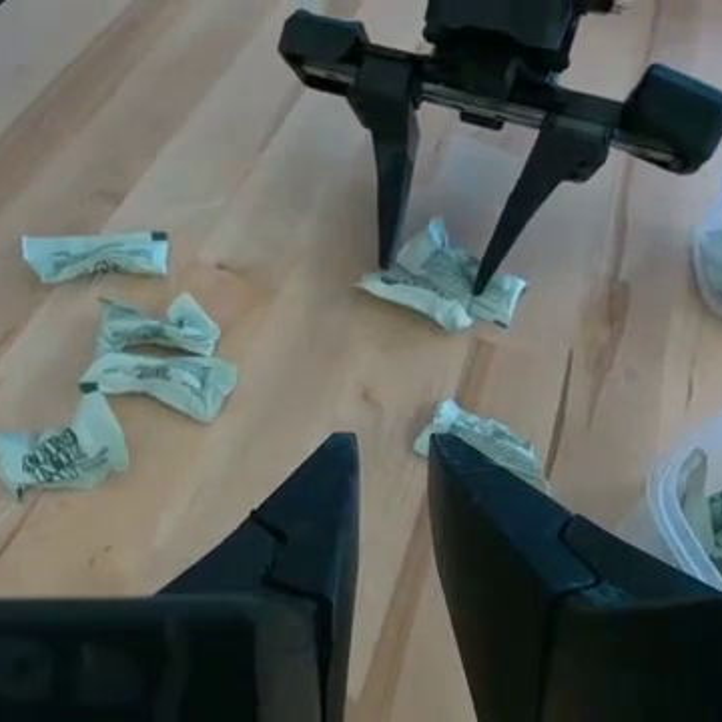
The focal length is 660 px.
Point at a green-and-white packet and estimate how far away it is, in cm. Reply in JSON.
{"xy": [191, 382], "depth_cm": 25.5}
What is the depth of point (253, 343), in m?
0.279
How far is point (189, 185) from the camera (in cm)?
32.1
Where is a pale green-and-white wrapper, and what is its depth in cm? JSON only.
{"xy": [57, 458], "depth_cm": 23.5}
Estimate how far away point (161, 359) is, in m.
0.255
